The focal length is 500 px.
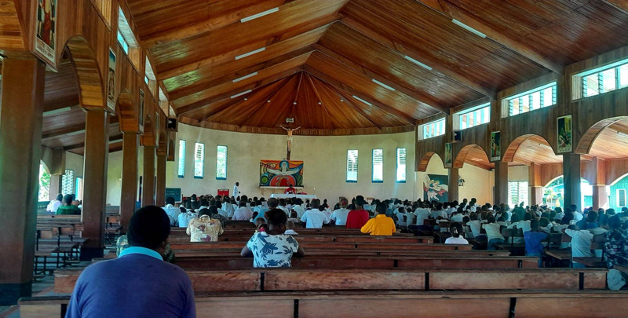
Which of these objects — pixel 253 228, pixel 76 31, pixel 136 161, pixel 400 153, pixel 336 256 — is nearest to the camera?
pixel 336 256

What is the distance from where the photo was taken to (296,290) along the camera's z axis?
11.8 ft

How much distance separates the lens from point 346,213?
12023 millimetres

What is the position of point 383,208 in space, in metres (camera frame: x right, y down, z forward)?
(1.10, 0.79, 7.93)

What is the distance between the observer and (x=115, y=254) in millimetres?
4996

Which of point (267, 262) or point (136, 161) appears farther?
point (136, 161)

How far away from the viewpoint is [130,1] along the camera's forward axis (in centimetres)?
1022

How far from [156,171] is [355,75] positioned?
9065 millimetres

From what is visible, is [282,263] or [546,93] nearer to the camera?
[282,263]

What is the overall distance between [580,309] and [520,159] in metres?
21.9

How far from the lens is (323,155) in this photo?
2692 centimetres

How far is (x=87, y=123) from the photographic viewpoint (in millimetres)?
9156

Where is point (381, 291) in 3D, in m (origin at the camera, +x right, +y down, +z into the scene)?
(0.49, 0.96, 3.62)

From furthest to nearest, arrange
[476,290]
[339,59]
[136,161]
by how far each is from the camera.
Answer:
[339,59] > [136,161] > [476,290]

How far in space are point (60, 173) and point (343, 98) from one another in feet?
42.4

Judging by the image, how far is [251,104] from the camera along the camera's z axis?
24703 mm

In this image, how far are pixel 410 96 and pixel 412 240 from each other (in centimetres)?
1364

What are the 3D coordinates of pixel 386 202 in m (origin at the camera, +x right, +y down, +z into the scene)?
(2.61, 1.55, 17.94)

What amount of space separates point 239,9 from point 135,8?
8.24 ft

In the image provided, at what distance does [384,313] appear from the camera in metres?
3.53

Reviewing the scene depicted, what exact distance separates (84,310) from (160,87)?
50.4ft

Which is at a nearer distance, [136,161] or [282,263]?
[282,263]

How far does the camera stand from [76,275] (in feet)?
12.3
